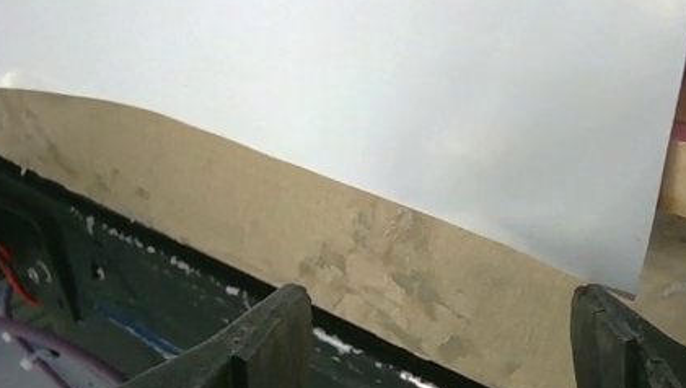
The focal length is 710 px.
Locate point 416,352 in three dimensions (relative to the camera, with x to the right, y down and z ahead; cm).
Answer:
(2.5, 5.4, 23.7)

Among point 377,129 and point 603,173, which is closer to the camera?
point 603,173

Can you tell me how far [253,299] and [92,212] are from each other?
4.80 inches

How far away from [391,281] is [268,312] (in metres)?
0.107

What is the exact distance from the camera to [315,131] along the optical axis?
213 mm

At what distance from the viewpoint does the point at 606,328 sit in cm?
11.1

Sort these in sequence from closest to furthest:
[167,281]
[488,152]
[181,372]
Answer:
[181,372]
[488,152]
[167,281]

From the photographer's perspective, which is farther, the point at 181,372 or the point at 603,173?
the point at 603,173

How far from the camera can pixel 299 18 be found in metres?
0.198

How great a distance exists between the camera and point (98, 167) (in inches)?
13.62

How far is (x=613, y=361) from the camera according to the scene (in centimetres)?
10.6

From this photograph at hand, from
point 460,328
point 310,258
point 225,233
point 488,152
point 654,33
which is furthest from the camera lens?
point 225,233

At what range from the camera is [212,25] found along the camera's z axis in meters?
0.227

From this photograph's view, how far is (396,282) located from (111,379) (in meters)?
0.242

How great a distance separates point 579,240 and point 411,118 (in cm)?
5.4

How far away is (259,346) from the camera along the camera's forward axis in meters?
0.109

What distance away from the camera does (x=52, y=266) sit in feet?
1.353

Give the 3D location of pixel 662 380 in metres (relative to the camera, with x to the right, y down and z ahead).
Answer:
(0.041, 0.024, 0.086)

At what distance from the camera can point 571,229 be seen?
0.160 m

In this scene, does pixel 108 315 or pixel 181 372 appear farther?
pixel 108 315

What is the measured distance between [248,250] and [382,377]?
2.89 inches

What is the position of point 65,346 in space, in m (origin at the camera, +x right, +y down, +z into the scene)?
(-0.163, 0.091, 0.444)

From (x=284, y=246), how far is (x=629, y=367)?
180 mm
